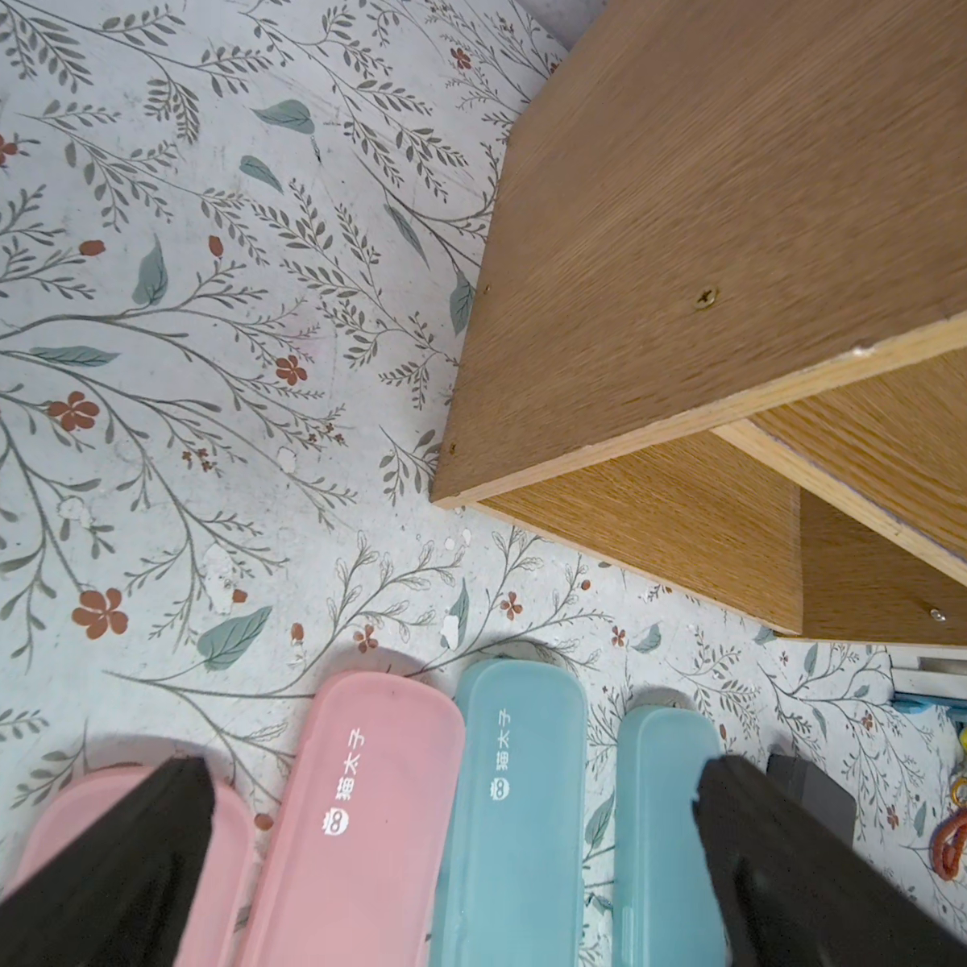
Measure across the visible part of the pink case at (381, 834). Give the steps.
Real span ≈ 7.4 cm
Opposite edges: (279, 813), (443, 847)
Span in pixels = sqrt((443 - 279)^2 + (847 - 813)^2) = 167 px
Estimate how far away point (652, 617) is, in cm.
34.9
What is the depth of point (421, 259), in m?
0.31
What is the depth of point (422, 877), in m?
0.23
